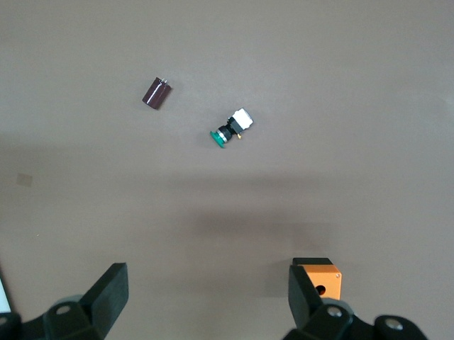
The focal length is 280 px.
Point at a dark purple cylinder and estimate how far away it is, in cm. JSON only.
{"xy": [157, 93], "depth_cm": 49.5}
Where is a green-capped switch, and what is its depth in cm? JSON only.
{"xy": [231, 129], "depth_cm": 50.6}
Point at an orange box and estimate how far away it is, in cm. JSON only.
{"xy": [323, 280], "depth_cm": 50.3}
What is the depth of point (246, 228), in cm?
55.7
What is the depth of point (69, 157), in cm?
53.5
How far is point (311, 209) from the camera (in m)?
0.551
